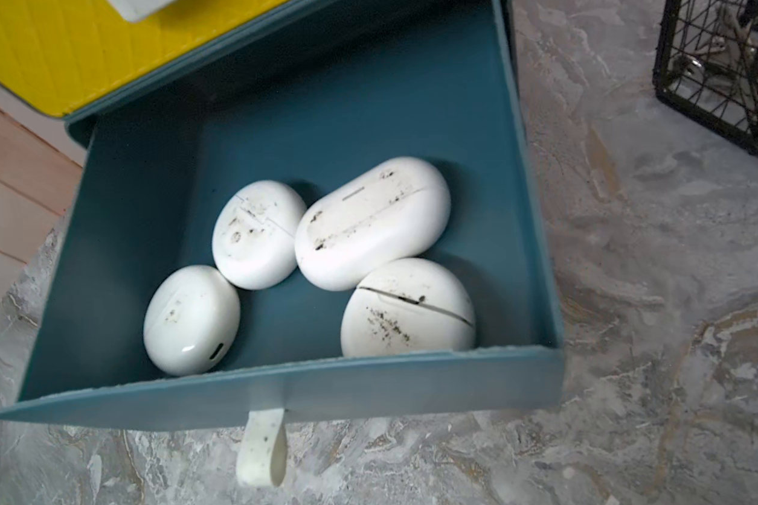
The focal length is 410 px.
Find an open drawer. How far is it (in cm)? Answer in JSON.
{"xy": [330, 385], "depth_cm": 10.8}
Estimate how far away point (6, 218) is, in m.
0.49
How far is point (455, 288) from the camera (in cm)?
13.5
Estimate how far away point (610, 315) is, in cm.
20.6
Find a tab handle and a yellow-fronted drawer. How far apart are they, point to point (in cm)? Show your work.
Tab handle: pixel (262, 450), depth ≈ 12.6 cm
Yellow-fronted drawer: pixel (19, 29), depth ≈ 13.6 cm
Gap across the image ≈ 15.4 cm
Depth gap = 13.6 − 12.6 = 1.0 cm
Distance = √(gap across the image² + depth gap²) = √(15.4² + 1.0²) = 15.4 cm
